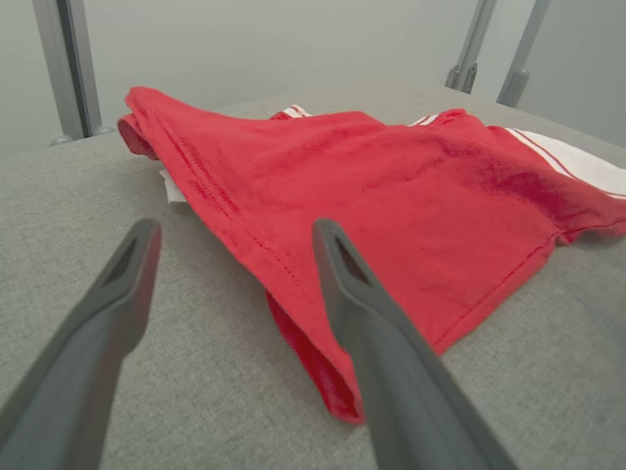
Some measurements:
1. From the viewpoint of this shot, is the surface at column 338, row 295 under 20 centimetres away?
Yes.
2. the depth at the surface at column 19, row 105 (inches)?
Its depth is about 19.4 inches.
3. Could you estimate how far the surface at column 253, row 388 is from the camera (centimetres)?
16.6 centimetres from the camera.
